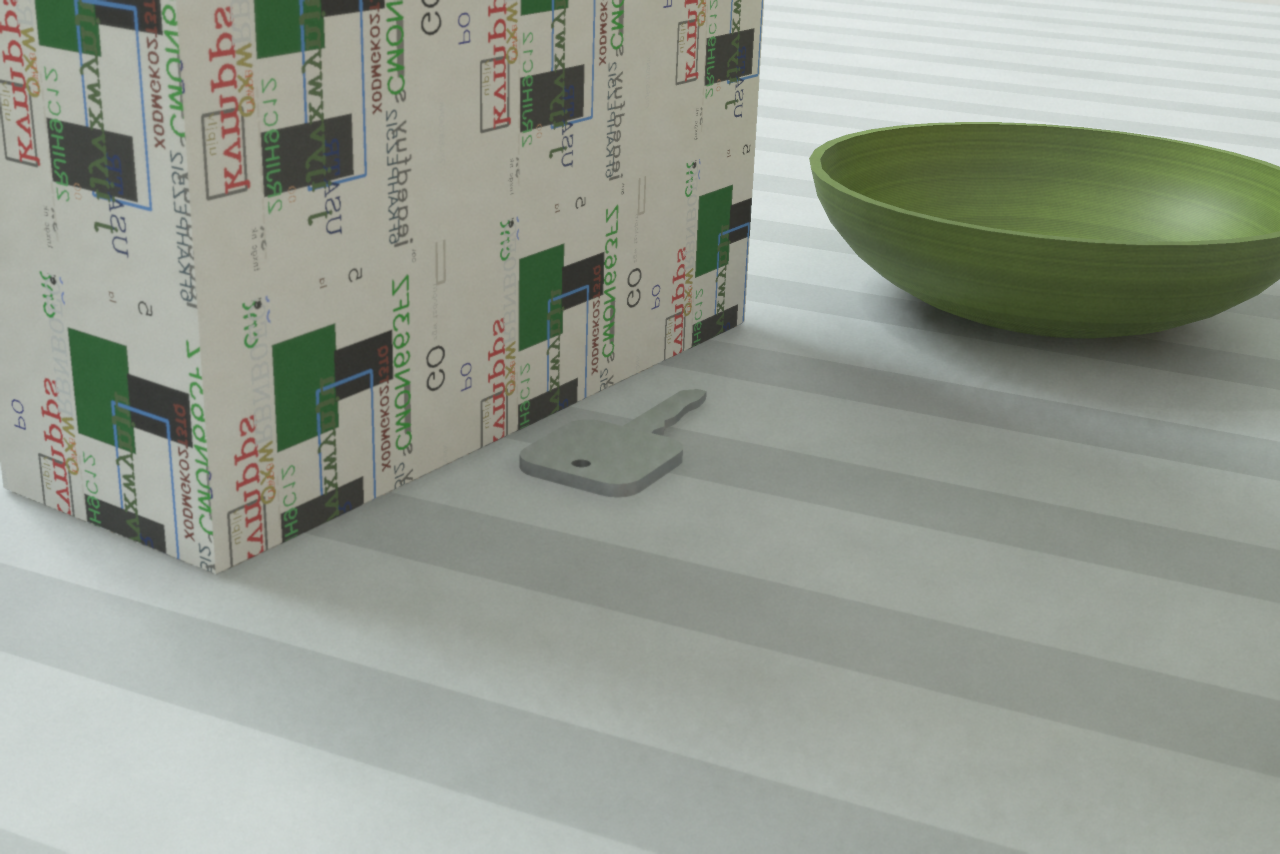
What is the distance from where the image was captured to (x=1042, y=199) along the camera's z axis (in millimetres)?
500

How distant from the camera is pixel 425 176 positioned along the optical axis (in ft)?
1.021

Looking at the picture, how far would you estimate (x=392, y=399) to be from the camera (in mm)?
319

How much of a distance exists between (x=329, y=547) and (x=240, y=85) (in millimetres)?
85

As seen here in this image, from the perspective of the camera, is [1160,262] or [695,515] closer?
[695,515]

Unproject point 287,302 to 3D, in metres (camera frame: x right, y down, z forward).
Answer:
(-0.061, -0.022, 0.289)

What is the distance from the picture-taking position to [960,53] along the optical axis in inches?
33.35

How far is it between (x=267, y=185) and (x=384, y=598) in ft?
0.239

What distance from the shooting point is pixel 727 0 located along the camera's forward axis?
385 mm

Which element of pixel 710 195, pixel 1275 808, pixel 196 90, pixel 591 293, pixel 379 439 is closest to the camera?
pixel 1275 808

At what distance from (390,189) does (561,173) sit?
5.3 cm

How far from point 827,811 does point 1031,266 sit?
19.2 cm

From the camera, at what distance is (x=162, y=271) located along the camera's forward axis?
274 millimetres

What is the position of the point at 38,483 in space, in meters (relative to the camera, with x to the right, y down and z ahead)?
(-0.114, 0.011, 0.313)

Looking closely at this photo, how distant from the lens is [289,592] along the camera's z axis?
0.940 feet

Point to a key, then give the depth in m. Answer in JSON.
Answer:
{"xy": [612, 450], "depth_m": 0.342}

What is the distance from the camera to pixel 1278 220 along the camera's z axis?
0.450 m

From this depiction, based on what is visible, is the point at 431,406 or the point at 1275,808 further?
the point at 431,406
